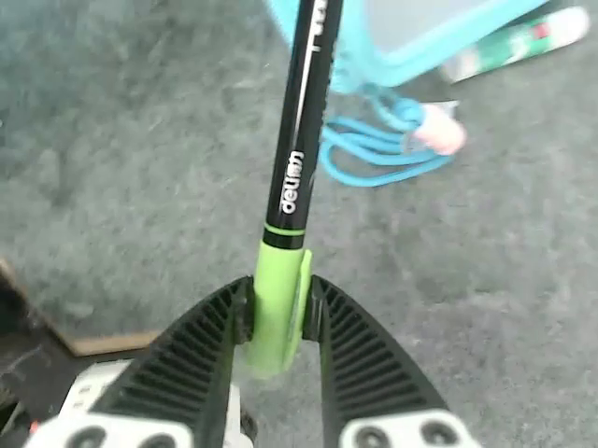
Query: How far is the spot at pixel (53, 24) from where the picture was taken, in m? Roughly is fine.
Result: Around 0.21 m
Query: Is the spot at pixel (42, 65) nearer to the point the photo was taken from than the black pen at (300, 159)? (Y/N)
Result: N
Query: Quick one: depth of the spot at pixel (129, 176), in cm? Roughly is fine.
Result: Around 23 cm
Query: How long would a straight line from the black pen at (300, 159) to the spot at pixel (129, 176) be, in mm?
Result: Around 146 mm
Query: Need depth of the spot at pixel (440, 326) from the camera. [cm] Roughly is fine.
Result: Around 26 cm
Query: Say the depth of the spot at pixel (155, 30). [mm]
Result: Around 219 mm
